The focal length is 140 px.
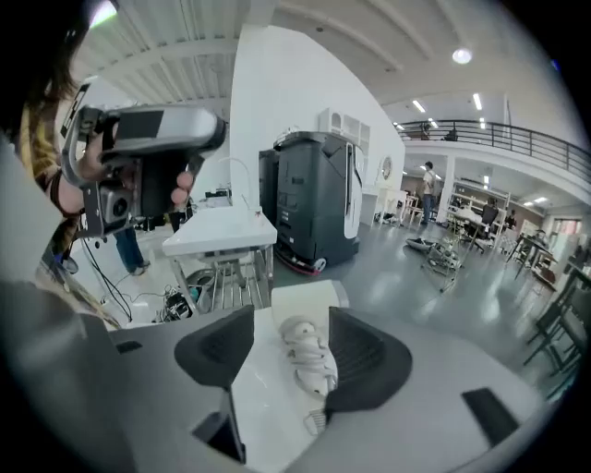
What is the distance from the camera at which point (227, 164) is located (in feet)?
9.265

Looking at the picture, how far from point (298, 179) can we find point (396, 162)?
3293mm

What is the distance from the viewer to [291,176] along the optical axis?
966mm

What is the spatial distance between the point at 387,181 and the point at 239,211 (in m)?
3.270

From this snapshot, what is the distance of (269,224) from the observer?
2.196 ft

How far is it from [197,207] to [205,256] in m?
1.029

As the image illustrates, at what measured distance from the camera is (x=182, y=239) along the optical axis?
467 mm

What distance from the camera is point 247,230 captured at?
580 millimetres

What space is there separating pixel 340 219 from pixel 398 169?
3.233 meters

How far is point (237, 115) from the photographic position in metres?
0.822

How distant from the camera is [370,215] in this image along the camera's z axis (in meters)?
2.307

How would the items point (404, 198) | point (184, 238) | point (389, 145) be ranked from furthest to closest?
point (404, 198) → point (389, 145) → point (184, 238)

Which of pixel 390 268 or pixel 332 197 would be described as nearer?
pixel 332 197

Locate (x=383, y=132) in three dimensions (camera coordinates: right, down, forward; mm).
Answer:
(1850, -2181, 2146)

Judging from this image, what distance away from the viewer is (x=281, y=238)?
123.2 centimetres

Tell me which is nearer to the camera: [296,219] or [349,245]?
[296,219]

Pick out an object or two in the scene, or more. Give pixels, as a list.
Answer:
- hair dryer [304,304]

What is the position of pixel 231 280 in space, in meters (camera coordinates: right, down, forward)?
(-0.541, 0.364, 1.118)
